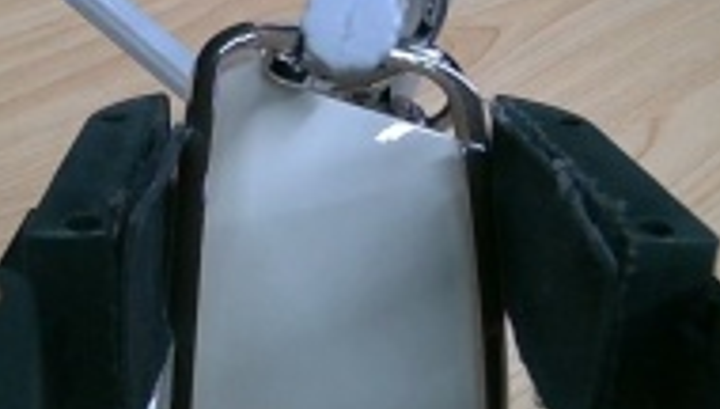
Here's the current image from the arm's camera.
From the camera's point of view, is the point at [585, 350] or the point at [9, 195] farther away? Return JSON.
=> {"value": "point at [9, 195]"}
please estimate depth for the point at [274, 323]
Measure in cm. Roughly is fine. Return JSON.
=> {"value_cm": 9}
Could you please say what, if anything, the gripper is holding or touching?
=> The gripper appears to be holding a pale, flat object with a shiny metal frame.
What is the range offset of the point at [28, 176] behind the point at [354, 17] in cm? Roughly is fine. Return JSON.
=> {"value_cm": 15}
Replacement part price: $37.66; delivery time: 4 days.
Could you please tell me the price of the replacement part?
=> The replacement part costs $37.66.
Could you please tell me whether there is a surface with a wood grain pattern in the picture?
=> Yes, there is.
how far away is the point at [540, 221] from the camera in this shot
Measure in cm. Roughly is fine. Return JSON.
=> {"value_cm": 9}
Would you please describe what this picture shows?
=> Two dark gripper jaws are on either side of a pale, flat panel with a shiny metal frame, above a light woodgrain surface.
